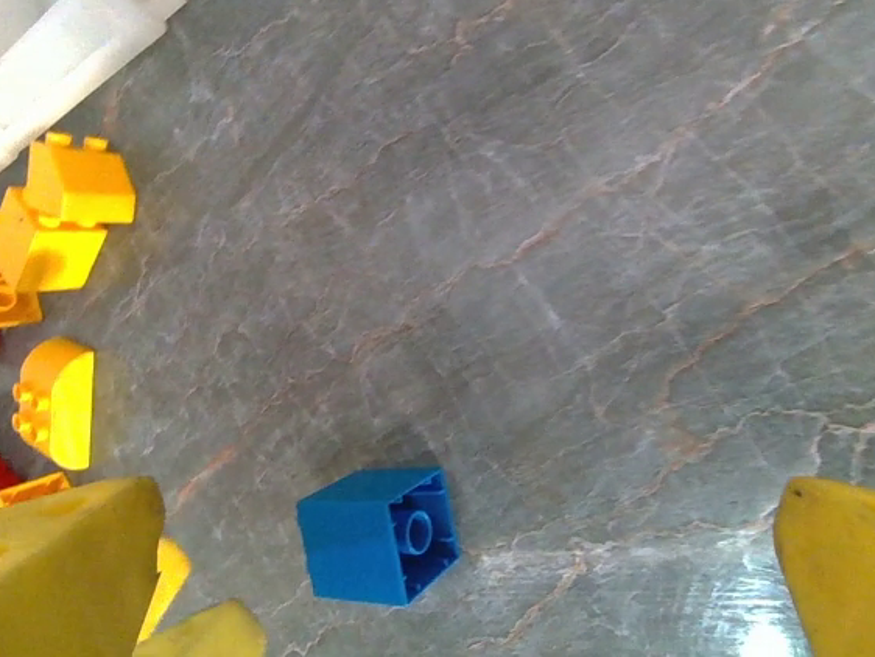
### Straight-line distance, gripper fingertips to the yellow brick located at (80,186)?
(a) 15.2cm (b) 24.7cm
b

### Up or down relative to the camera picture to get the arm pointing at the blue lego?
(a) down (b) up
a

### In the approach direction, what's the distance between the fingertips and the blue lego?
(a) 6.1cm (b) 9.1cm (c) 13.6cm
a

